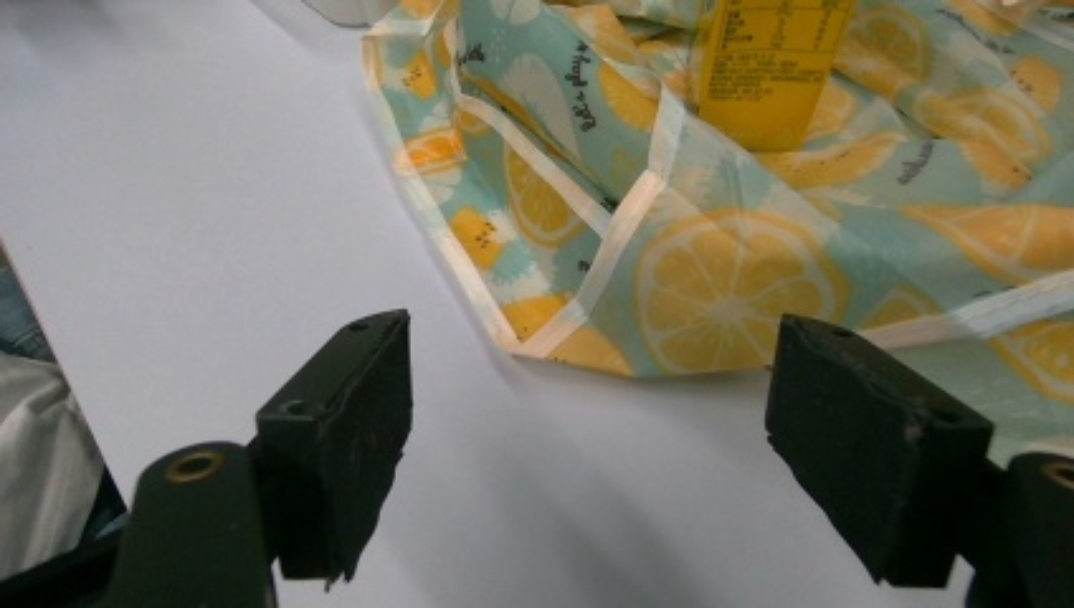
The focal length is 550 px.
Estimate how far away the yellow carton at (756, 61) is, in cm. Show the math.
Actual size ≈ 4.3 cm
Edges: (706, 46), (825, 82)
Apparent size = √((825 − 706)² + (82 − 46)²) = 124 px
Depth = focal length × actual size ÷ apparent size = 550 × 4.3 ÷ 124 = 19.1 cm
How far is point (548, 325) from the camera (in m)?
0.158
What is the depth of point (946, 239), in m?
0.118
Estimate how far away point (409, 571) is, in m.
0.134
